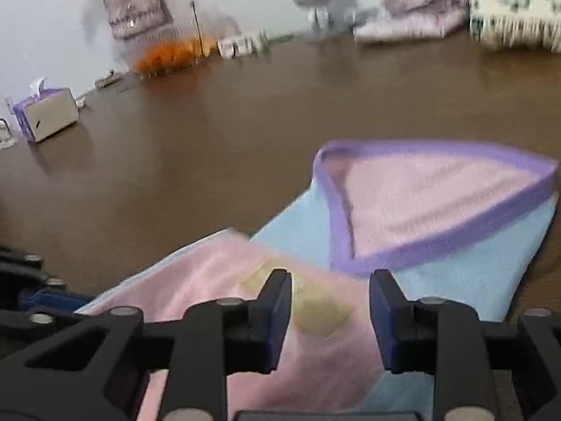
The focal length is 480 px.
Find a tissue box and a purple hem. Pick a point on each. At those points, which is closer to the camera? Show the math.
Tissue box: at (42, 114), depth ≈ 72.0 cm
Purple hem: at (412, 254), depth ≈ 21.9 cm
Comparison: 21.9 < 72.0
Closer: purple hem
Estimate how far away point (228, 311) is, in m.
0.096
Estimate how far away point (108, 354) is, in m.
0.071
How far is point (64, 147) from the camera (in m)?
0.639
